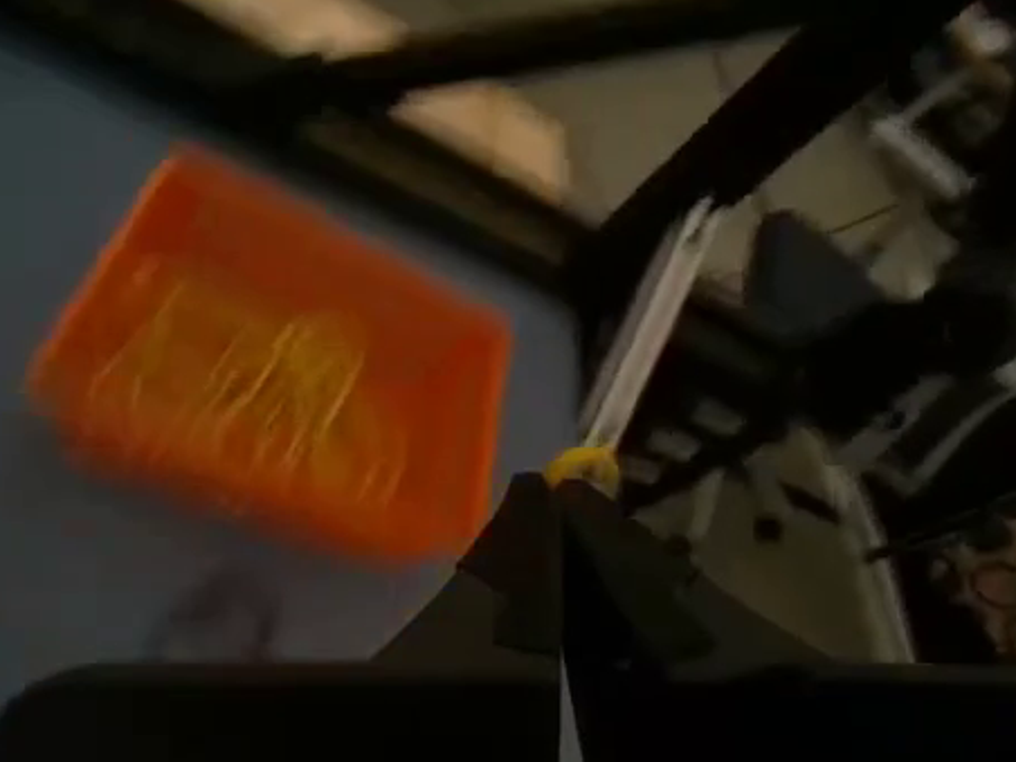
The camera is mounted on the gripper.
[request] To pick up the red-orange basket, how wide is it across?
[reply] Best guess: 15.1 centimeters.
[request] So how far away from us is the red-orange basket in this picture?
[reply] It's 28.7 centimeters away.
